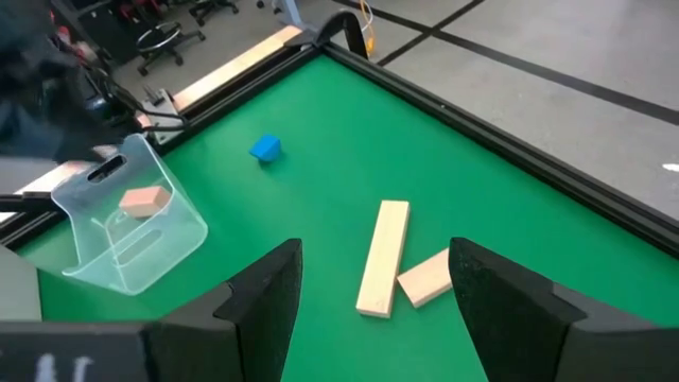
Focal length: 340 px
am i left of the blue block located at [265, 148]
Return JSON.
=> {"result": false}
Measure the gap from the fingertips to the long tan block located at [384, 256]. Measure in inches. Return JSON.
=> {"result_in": 8.9}
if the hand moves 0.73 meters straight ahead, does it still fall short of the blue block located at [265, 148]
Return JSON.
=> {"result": false}
